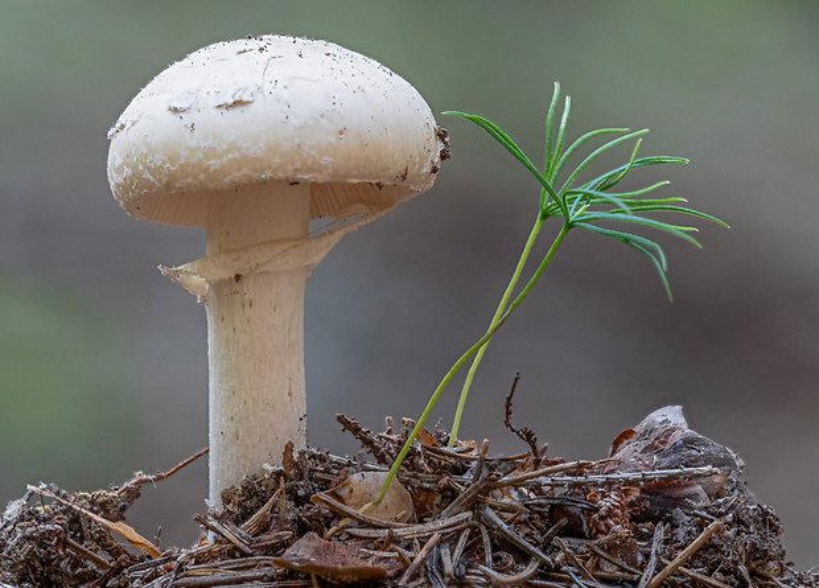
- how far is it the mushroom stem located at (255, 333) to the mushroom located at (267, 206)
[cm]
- 2.3 cm
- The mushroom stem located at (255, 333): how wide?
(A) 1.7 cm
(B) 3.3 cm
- A
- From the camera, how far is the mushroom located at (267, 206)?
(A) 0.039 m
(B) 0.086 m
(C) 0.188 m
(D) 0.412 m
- C
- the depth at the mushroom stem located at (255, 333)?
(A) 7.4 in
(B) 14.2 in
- A
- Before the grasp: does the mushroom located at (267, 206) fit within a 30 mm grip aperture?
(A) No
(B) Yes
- A
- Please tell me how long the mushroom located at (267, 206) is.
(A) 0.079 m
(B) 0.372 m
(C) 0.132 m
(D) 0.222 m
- A
